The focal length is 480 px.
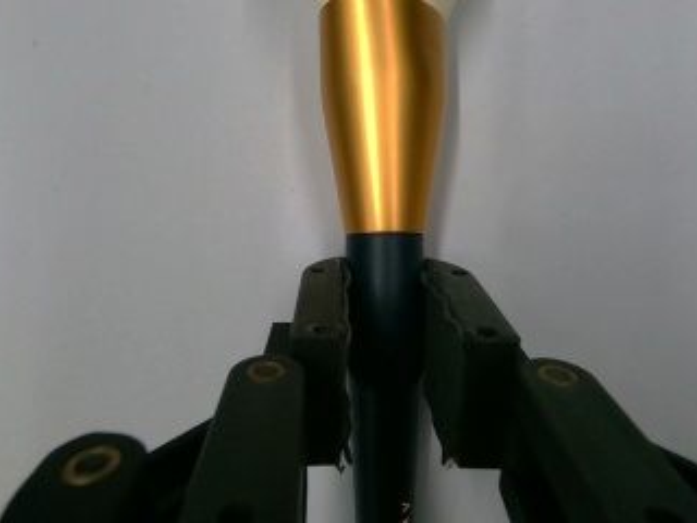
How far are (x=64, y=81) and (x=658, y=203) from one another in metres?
0.152

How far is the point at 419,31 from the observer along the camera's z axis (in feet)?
0.274

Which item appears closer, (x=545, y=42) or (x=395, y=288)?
(x=395, y=288)

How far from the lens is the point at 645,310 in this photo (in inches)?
4.52

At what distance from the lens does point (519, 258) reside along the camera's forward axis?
0.379 feet

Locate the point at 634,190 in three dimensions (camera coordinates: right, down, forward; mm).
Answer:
(70, -17, 117)

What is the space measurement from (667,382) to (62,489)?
124mm

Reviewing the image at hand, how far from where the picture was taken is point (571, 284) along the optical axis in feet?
0.378

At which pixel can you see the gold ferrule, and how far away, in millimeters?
(382,120), 84 millimeters

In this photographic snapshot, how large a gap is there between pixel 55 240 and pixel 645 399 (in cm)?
14.8

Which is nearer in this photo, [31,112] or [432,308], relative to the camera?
[432,308]

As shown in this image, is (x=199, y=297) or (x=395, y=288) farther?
(x=199, y=297)

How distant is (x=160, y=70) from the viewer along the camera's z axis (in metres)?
0.119

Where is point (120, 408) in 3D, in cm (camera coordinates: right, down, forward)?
(-5.5, 3.5, 11.2)

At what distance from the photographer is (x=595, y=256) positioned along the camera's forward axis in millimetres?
116

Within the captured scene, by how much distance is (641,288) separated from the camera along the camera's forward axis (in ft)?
0.378

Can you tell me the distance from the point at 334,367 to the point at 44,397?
8.5cm

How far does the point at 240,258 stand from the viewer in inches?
4.52
